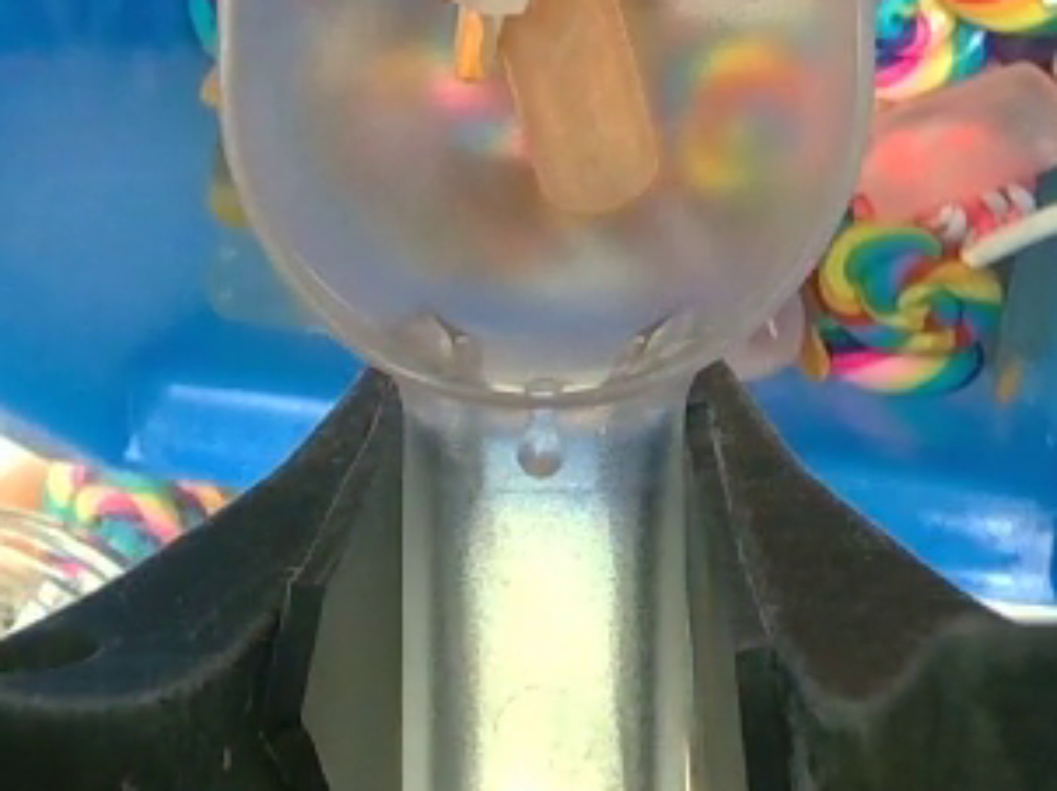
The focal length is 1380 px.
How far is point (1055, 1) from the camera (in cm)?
16.3
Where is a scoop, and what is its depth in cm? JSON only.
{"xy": [544, 236], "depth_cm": 12.3}
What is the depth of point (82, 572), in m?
0.256
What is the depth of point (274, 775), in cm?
6.9
